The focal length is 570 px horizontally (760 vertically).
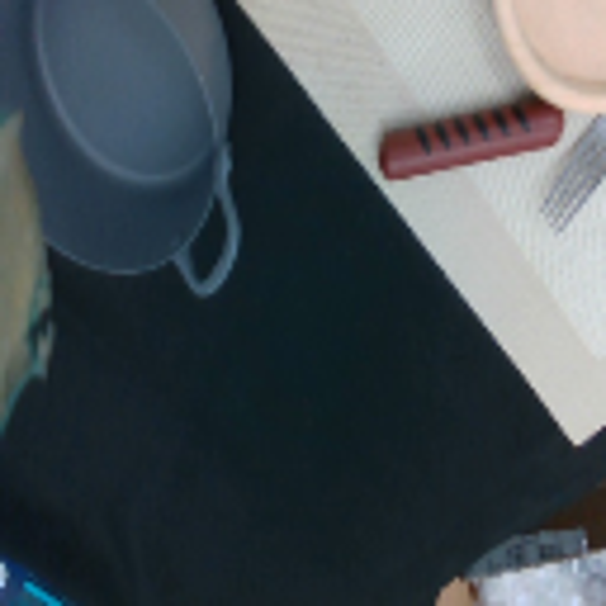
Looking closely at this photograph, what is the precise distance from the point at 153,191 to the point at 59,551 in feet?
1.022

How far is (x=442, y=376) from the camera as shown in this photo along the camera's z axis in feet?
1.433

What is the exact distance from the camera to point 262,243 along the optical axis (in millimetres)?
387

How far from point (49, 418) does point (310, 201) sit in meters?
0.252

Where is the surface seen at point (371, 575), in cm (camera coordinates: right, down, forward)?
(6.5, 18.9, 54.9)

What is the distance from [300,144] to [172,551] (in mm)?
326

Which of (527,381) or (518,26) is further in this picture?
(527,381)

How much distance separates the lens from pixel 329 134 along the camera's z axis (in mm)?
352

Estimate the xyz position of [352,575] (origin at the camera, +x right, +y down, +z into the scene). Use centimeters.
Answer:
(4.7, 18.9, 55.0)

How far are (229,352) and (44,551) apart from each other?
9.99 inches

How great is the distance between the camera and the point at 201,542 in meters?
0.530

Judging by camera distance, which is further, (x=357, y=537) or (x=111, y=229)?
(x=357, y=537)

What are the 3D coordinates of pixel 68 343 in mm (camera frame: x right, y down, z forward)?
(-172, 19, 426)

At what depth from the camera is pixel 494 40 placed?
0.320 metres

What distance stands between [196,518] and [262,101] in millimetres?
298

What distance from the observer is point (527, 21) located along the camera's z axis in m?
0.305

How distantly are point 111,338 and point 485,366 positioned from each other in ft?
0.908

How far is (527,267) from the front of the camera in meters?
0.388

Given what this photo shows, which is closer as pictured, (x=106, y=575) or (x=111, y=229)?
(x=111, y=229)

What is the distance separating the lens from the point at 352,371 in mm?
438

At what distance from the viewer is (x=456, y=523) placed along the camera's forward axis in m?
0.509
